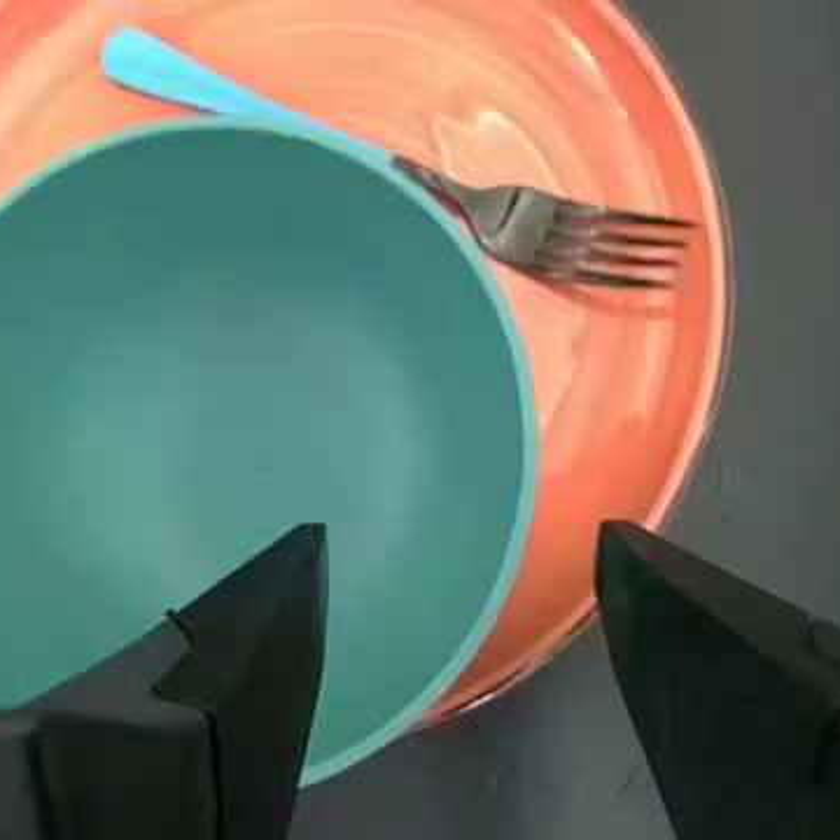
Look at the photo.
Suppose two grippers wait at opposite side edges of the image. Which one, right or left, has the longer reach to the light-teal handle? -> Right
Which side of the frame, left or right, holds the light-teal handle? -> Left
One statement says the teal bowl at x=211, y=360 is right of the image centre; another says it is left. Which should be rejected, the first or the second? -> The first
